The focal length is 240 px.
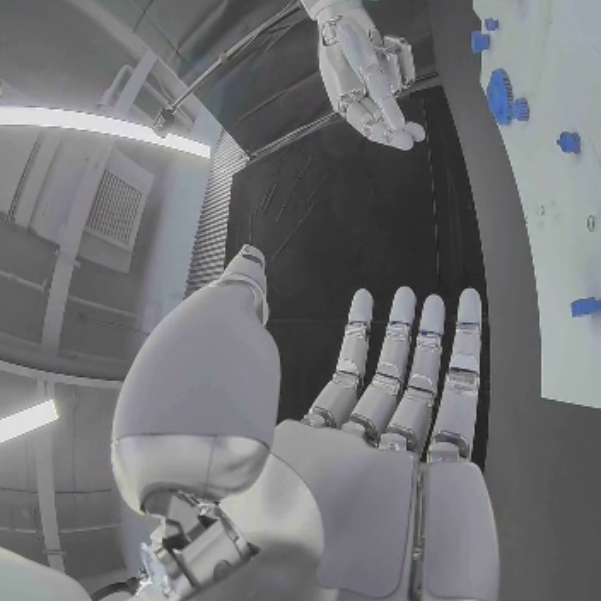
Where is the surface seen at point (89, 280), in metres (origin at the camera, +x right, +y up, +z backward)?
(-1.991, 0.134, -1.658)

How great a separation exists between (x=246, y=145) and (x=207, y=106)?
334 mm

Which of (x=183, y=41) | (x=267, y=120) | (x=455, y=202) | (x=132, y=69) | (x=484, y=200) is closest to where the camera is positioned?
(x=484, y=200)

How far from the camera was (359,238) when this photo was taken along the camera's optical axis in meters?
0.888

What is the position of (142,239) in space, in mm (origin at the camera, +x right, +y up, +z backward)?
(-1609, 490, -2018)

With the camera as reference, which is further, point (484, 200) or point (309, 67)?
point (309, 67)

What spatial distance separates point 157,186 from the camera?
203.5 cm

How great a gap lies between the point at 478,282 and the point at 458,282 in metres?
0.065

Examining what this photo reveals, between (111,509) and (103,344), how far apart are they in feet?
4.917

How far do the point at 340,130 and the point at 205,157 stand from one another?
58.04 inches

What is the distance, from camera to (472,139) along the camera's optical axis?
36.1 cm

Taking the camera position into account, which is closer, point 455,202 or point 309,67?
point 455,202

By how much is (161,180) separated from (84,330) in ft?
4.744

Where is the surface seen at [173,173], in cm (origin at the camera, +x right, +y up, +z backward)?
(-130.5, 104.7, -204.4)

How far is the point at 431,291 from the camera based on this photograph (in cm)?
68.5

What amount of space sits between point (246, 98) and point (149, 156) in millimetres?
1518

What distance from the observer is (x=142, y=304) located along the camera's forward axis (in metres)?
2.080

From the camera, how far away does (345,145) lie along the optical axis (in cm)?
97.5

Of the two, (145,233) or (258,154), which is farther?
(145,233)

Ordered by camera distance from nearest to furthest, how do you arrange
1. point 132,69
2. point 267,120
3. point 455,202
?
point 455,202, point 267,120, point 132,69

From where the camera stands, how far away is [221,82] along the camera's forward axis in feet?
3.365

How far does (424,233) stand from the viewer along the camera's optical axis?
28.33 inches

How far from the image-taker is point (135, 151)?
1783 mm
